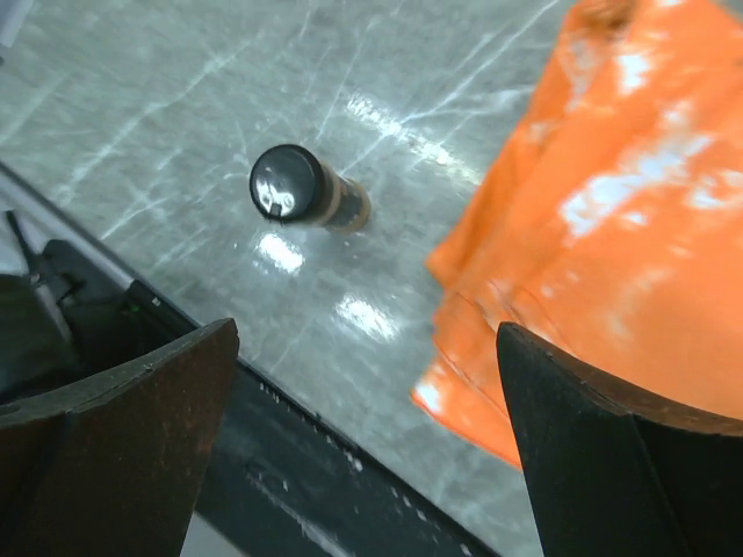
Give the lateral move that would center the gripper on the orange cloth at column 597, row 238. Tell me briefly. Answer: 0.133 meters right.
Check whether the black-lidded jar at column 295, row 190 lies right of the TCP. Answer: No.
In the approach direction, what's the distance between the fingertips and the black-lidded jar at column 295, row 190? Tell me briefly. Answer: Still 0.097 meters.
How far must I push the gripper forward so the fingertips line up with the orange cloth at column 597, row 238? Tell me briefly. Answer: Still 0.109 meters.
